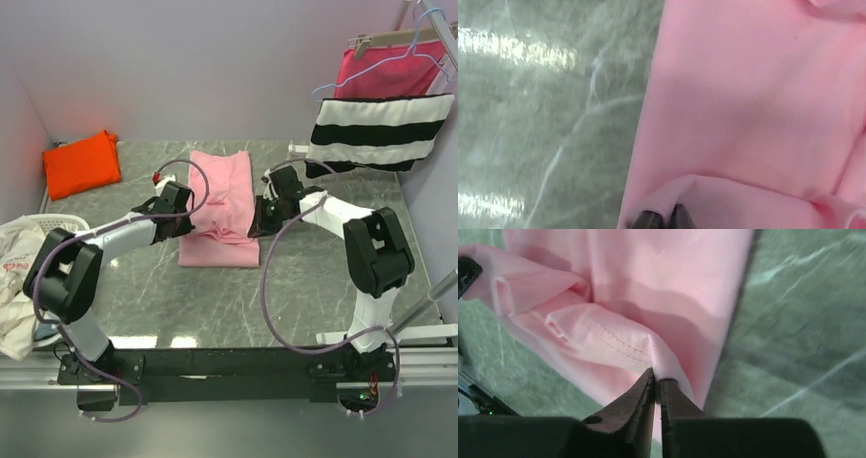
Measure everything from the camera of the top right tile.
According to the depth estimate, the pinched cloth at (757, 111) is 0.188 m from the camera.
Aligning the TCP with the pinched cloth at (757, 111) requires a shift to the right.
